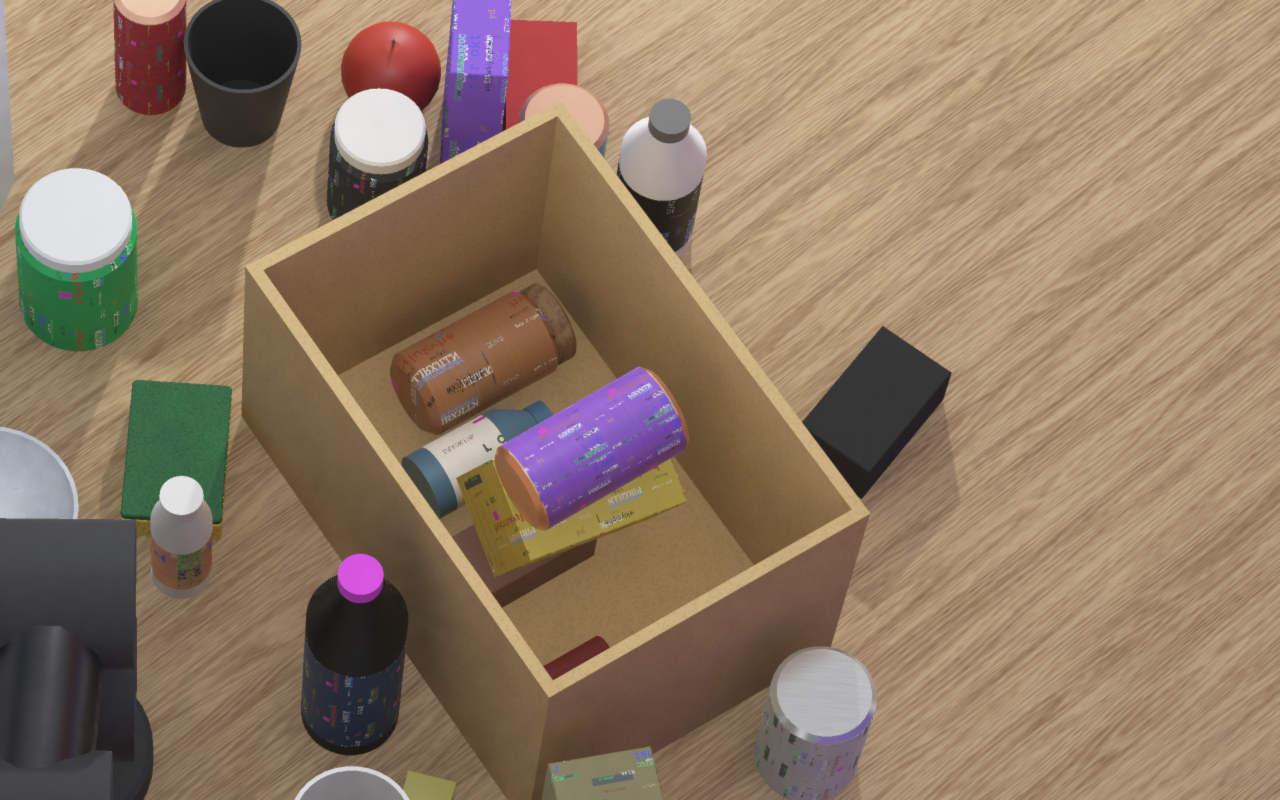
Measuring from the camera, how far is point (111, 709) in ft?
9.94

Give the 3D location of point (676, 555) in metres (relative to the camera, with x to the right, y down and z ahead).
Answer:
(0.026, 0.112, 3.302)

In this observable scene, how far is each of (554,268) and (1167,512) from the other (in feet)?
1.59

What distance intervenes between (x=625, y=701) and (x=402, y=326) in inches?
15.40

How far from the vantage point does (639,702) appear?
3.12 metres

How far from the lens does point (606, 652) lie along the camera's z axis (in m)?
3.02

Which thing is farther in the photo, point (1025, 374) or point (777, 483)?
point (1025, 374)

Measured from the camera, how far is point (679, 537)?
130.29 inches

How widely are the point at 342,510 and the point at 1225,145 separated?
0.77 metres

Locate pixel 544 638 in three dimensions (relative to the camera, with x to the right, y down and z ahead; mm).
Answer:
(-68, 170, 3262)

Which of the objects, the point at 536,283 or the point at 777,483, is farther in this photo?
the point at 536,283

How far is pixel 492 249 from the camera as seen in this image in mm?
3330

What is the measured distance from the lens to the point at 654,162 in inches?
130.19

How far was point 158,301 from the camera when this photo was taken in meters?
3.37

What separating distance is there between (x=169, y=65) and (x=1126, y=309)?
738mm

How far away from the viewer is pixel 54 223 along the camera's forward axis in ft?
10.64
